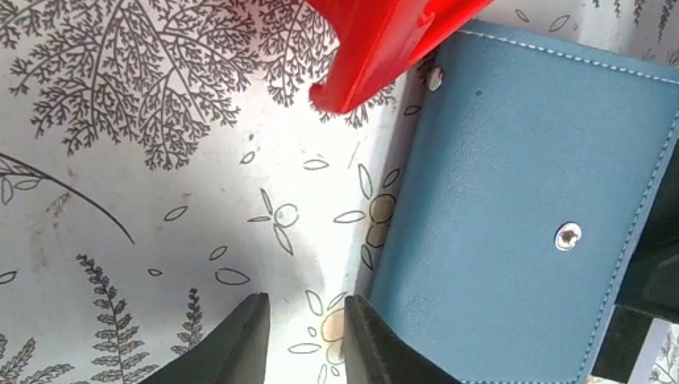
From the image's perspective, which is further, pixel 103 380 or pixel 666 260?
pixel 666 260

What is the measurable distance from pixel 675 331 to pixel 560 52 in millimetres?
231

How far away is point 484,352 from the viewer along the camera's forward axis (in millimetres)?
176

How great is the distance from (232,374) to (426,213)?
0.262 feet

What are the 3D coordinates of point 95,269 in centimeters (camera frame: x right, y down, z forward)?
(-5.4, 1.7, 12.2)

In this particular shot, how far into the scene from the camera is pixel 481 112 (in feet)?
0.492

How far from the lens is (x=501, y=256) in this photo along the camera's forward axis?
0.168 metres

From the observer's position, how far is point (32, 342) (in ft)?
0.386

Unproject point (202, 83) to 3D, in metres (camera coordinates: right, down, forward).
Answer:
(-0.030, -0.023, 0.124)

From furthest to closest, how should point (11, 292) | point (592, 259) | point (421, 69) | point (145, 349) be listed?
point (592, 259)
point (421, 69)
point (145, 349)
point (11, 292)

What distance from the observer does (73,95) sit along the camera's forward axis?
110mm

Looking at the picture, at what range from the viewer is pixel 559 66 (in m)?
0.155

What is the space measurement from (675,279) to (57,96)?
0.184 metres

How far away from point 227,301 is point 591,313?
0.399ft

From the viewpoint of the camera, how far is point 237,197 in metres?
0.137

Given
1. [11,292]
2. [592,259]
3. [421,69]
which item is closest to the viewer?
[11,292]

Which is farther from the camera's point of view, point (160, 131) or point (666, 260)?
point (666, 260)

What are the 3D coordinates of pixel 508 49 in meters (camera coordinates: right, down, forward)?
(0.042, -0.036, 0.148)

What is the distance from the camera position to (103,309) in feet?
0.410

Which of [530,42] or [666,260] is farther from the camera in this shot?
[666,260]

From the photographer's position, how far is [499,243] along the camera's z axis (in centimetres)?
16.6

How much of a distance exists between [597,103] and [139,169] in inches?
4.93

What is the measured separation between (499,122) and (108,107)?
0.097 m
